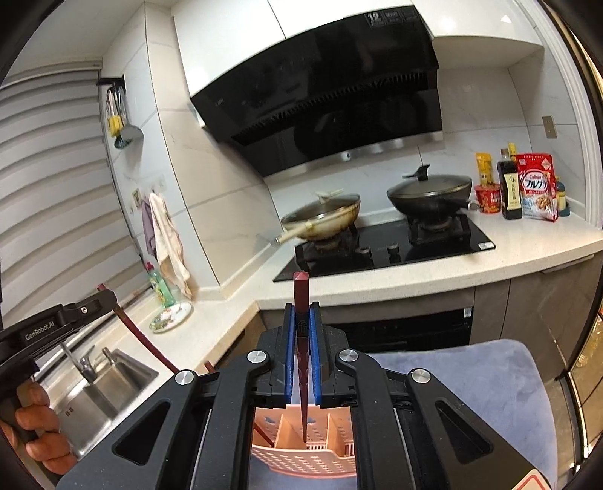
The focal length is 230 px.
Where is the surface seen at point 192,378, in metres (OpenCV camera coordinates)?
(-0.035, 0.040, 0.061)

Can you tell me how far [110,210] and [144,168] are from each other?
12.77 inches

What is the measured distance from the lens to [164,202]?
75.1cm

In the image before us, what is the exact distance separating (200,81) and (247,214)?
64.3cm

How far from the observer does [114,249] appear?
32.25 inches

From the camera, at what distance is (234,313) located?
0.71m

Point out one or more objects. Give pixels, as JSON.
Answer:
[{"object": "pink basket", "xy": [302, 458]}]

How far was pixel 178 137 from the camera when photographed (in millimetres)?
698

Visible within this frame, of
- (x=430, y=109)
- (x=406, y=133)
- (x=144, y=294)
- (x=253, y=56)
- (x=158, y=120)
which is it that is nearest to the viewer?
(x=253, y=56)

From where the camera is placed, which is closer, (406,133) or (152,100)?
(152,100)

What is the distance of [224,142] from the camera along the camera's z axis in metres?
0.94

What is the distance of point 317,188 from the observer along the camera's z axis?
1152mm

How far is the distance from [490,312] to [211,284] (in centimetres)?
95.4

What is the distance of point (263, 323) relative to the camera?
0.80m

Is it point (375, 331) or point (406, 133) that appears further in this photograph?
point (406, 133)

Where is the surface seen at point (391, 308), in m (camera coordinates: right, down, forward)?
(0.248, 0.156, 0.614)

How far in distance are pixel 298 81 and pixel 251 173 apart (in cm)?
56.1

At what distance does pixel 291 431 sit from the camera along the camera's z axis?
25.4cm
